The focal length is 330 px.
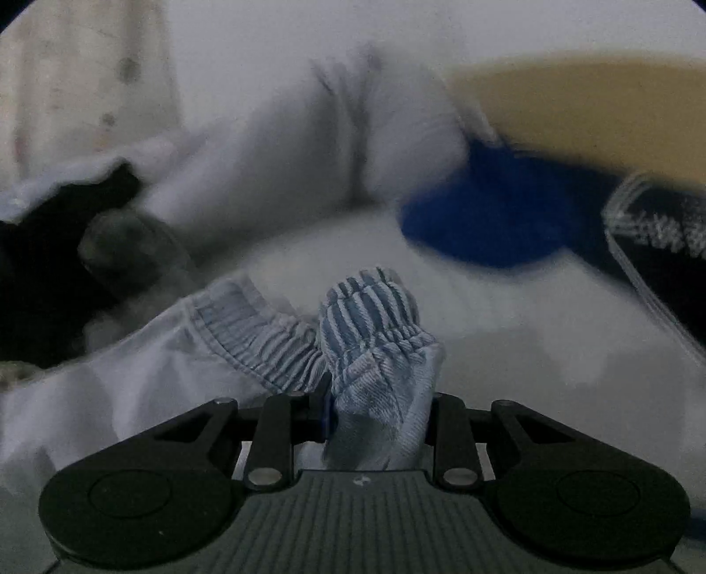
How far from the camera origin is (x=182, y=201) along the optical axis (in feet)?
1.467

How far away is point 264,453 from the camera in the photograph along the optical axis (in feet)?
0.222

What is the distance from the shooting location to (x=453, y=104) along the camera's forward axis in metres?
0.574

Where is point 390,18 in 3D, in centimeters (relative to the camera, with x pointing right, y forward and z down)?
(9.3, 86.2, -102.6)

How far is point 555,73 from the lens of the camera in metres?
0.671

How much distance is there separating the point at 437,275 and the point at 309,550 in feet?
1.273

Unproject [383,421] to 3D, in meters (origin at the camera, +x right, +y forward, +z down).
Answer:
(0.006, 0.101, 0.039)

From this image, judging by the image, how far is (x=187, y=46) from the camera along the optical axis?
2.402ft

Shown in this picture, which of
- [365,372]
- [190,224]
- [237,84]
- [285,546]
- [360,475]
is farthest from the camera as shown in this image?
[237,84]

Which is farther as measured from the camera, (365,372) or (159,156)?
(159,156)

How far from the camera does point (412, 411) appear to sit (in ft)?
0.321

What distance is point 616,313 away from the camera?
0.304 m

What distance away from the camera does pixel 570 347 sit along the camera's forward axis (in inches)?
10.57

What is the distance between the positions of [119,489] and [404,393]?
85 millimetres

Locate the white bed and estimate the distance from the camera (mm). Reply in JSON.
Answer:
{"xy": [507, 348], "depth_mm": 278}

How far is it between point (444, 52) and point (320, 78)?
0.787m

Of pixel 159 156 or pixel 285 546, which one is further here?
pixel 159 156

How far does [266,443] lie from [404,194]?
65.9 centimetres
